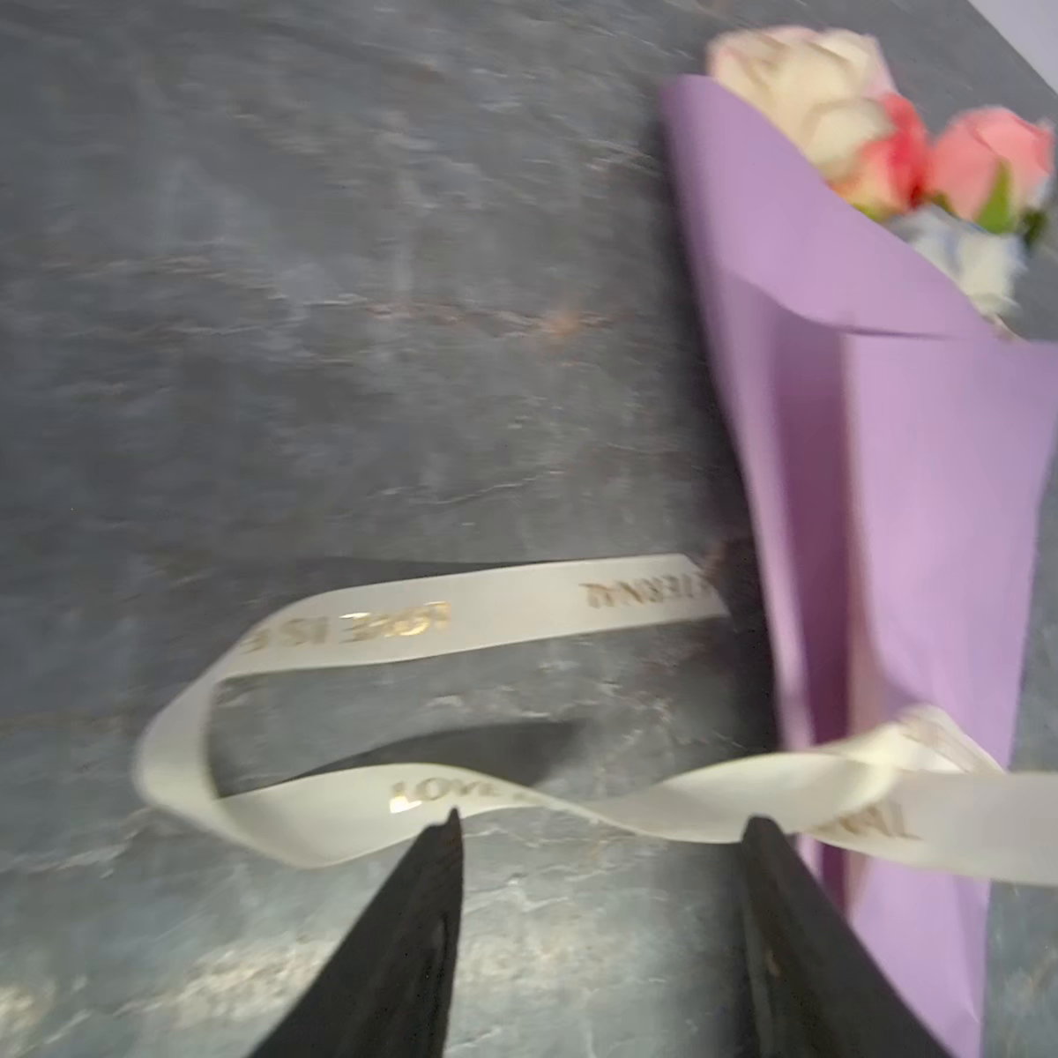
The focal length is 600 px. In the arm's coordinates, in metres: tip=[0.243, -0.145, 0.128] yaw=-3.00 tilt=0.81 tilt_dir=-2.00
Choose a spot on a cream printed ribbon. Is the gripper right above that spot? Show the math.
Cream printed ribbon: pixel (374, 622)
Spot straight below the gripper: (407, 753)
Error right in the picture: about -0.013 m
Error up in the picture: about 0.038 m
Picture right, in the arm's axes = (cos(yaw), sin(yaw)) = (cos(-3.00), sin(-3.00)) = (-0.990, -0.141)
Picture up, in the arm's axes = (-sin(yaw), cos(yaw)) = (0.141, -0.990)
Move = error right * picture right + error up * picture up = -0.013 * (-0.990, -0.141) + 0.038 * (0.141, -0.990) = (0.018, -0.036) m
Target = tip + move = (0.243, -0.145) + (0.018, -0.036) = (0.261, -0.181) m
Length of the move = sqrt(0.018^2 + (-0.036)^2) = 0.040 m
Lined up (within 0.02 m)? 0.040 >= 0.02, so no
